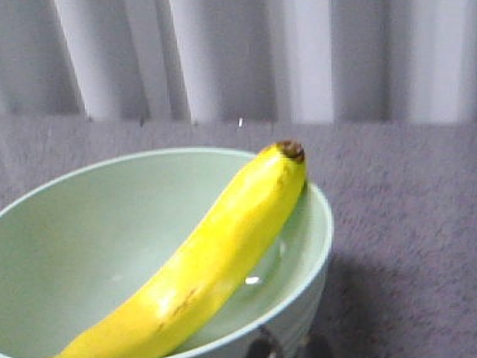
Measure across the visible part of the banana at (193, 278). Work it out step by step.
Actual size ≈ 4.1 cm
Endpoints: (172, 256), (220, 306)
Size in pixels = √((220 − 172)² + (306 − 256)²) = 69 px
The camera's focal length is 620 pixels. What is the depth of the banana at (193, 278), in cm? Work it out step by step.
Distance = focal length × actual size ÷ size in pixels = 620 × 4.1 ÷ 69 = 36.8 cm
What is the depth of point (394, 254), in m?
0.45
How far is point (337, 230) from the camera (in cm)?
48.1
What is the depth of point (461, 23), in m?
0.58
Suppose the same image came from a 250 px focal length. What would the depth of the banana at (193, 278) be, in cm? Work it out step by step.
Distance = focal length × actual size ÷ size in pixels = 250 × 4.1 ÷ 69 = 14.9 cm
